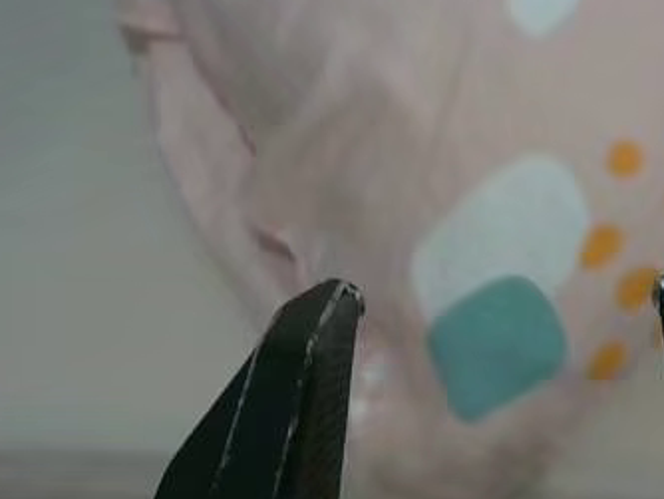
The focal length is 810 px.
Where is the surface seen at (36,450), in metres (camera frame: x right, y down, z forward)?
(-0.157, 0.108, 0.471)

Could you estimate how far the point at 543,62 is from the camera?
10.89 inches

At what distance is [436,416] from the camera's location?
0.292 m

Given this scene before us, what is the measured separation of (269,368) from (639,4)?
239 millimetres

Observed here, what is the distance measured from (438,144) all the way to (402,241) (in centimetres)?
3.8

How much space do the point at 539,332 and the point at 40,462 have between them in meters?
0.319

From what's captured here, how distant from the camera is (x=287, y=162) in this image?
35.1 centimetres

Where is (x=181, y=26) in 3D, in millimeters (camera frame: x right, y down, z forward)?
(-82, -125, 465)

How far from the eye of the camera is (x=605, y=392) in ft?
0.928

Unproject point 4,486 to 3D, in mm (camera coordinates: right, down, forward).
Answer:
(-186, 136, 506)

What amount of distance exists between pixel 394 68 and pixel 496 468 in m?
0.152

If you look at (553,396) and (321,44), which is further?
(321,44)

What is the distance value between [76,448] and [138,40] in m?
0.241

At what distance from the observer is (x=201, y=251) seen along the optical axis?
0.470 m

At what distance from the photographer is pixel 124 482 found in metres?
0.457

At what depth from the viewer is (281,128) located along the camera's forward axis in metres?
0.355

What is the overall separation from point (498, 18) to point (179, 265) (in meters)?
0.252

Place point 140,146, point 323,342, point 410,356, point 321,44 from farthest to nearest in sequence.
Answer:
point 140,146 → point 321,44 → point 410,356 → point 323,342

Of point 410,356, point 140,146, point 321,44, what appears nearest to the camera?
point 410,356

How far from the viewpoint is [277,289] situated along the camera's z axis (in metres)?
0.391

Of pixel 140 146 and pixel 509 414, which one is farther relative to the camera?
pixel 140 146

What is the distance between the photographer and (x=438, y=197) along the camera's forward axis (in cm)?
28.8

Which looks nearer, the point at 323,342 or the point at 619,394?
the point at 323,342
